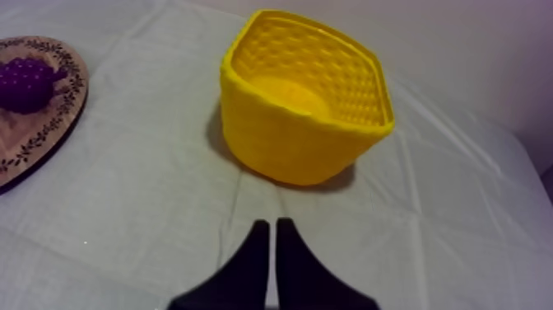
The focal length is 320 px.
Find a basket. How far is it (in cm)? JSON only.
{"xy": [283, 130], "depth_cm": 27.7}
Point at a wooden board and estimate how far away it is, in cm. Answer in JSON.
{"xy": [33, 133], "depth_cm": 26.2}
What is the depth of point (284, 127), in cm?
27.3
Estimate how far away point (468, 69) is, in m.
0.618
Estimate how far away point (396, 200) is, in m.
0.386
